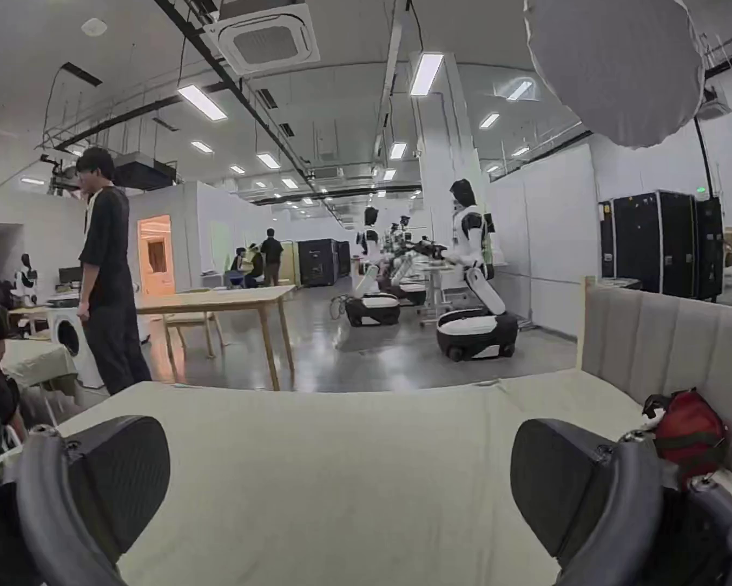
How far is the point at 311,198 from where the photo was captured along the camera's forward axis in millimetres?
7863

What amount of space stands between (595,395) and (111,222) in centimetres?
222.1

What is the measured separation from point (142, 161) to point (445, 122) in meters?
6.357

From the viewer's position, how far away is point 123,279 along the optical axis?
51.59 inches

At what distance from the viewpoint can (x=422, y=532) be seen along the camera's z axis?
0.471m

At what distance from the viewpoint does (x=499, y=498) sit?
526mm

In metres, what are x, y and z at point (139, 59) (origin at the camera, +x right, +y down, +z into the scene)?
(-4.110, -4.286, 3.452)

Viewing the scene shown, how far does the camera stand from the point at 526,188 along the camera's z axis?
289.8 cm

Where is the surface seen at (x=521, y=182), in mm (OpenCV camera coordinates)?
(1730, -1181, 2976)

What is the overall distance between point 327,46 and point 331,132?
3605 mm

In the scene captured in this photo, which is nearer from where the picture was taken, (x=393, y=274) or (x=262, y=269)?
(x=393, y=274)

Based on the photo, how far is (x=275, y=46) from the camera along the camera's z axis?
2.393m

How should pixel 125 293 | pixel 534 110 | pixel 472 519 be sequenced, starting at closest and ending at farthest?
pixel 472 519 < pixel 125 293 < pixel 534 110

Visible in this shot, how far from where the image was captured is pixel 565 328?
8.519ft

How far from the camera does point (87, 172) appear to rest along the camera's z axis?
1.118 m

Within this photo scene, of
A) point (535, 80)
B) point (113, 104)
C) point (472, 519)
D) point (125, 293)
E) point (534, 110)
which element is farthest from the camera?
point (534, 110)

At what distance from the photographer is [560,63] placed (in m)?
0.883

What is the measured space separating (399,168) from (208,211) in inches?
205.80

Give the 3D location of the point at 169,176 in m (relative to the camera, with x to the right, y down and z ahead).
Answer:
(-4.559, -2.704, 5.826)

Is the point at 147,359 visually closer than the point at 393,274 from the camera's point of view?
Yes

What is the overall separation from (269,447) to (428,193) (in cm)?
564.6

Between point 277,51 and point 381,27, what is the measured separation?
288.2 cm

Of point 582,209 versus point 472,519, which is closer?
point 472,519
